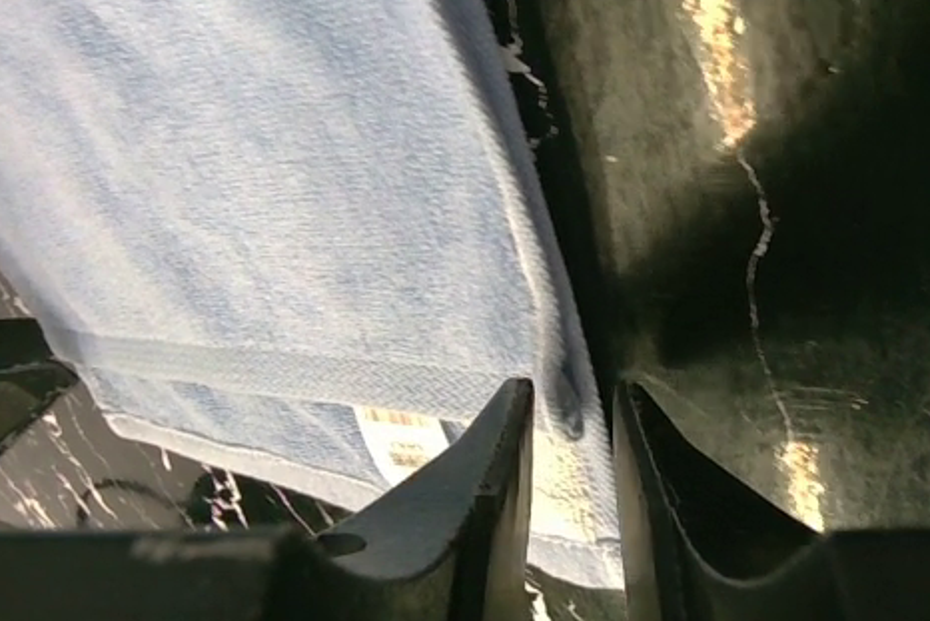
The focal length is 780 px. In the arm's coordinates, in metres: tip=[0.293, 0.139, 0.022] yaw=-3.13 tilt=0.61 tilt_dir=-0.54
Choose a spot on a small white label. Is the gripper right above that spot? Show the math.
Small white label: pixel (402, 440)
Where the gripper would land: (594, 375)
Error right in the image ≈ -0.056 m
Error up in the image ≈ -0.041 m
Image right, in the arm's axes = (cos(yaw), sin(yaw)) = (cos(-3.13), sin(-3.13)) = (-1.000, -0.012)
Image up, in the arm's axes = (-sin(yaw), cos(yaw)) = (0.012, -1.000)
Move = error right × image right + error up × image up = -0.056 × (-1.000, -0.012) + (-0.041) × (0.012, -1.000) = (0.056, 0.042) m
Target = tip + move = (0.293, 0.139) + (0.056, 0.042) = (0.349, 0.181) m
Length of the move = √(0.056² + 0.042²) = 0.070 m
Lined up (within 0.02 m)? 0.070 ≥ 0.02, so no
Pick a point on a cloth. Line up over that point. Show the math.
Cloth: pixel (234, 148)
Where the gripper would land: (594, 375)
Error right in the image ≈ -0.088 m
Error up in the image ≈ 0.033 m
Image right, in the arm's axes = (cos(yaw), sin(yaw)) = (cos(-3.13), sin(-3.13)) = (-1.000, -0.012)
Image up, in the arm's axes = (-sin(yaw), cos(yaw)) = (0.012, -1.000)
Move = error right × image right + error up × image up = -0.088 × (-1.000, -0.012) + 0.033 × (0.012, -1.000) = (0.088, -0.032) m
Target = tip + move = (0.293, 0.139) + (0.088, -0.032) = (0.381, 0.107) m
Length of the move = √(0.088² + (-0.032)²) = 0.094 m
Lined up already (within 0.02 m)? 0.094 ≥ 0.02, so no
